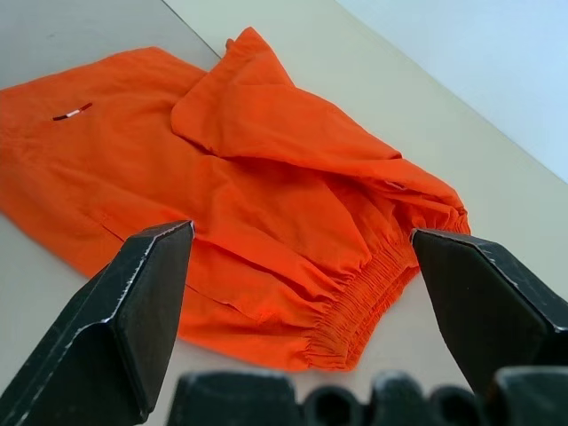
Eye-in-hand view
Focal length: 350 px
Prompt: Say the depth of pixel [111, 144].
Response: 0.315 metres

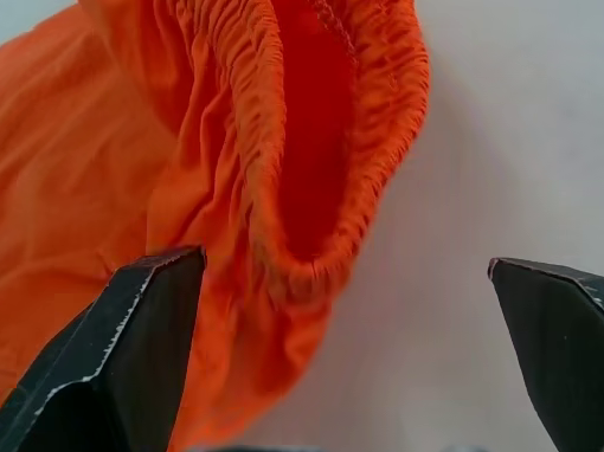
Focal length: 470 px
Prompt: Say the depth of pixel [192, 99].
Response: 0.159 metres

